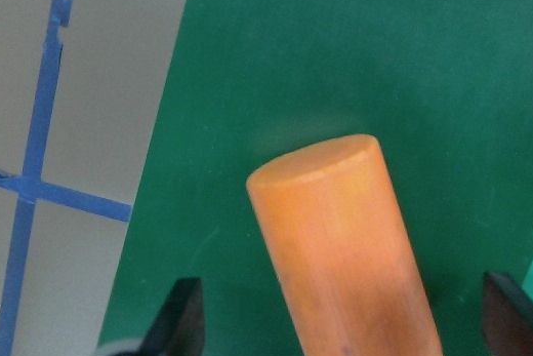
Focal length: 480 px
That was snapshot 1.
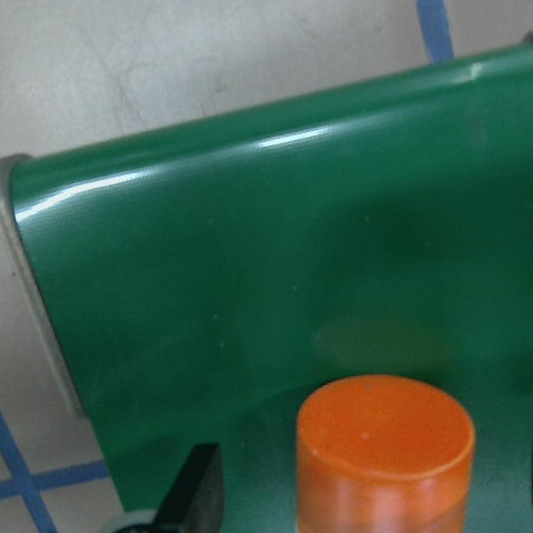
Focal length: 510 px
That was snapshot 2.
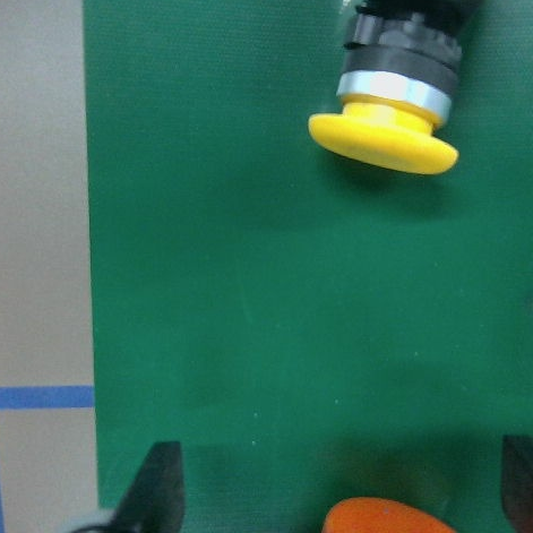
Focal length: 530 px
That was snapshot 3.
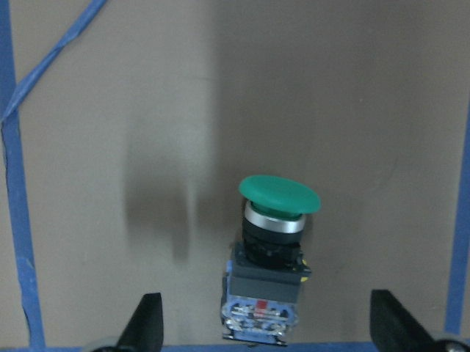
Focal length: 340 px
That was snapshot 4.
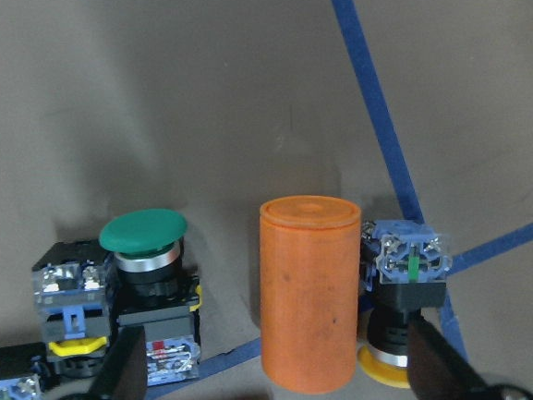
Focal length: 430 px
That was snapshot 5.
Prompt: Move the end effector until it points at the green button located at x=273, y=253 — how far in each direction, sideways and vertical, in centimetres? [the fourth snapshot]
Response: The alignment correction needed for the green button located at x=273, y=253 in the end effector's frame is 0.5 centimetres right and 2.1 centimetres up.

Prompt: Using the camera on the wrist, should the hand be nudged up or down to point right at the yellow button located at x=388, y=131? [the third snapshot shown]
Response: In the camera picture, the vertical way to aim at the yellow button located at x=388, y=131 is up.

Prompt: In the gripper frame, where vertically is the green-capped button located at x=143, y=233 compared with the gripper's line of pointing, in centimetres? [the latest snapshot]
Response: In the gripper's frame, the green-capped button located at x=143, y=233's up/down displacement from the approach line is 3.0 centimetres up.

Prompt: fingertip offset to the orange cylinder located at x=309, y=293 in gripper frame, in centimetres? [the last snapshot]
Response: I can touch the orange cylinder located at x=309, y=293 with my fingertips by moving 1.8 centimetres right, 0.4 centimetres up and 3.0 centimetres forward.

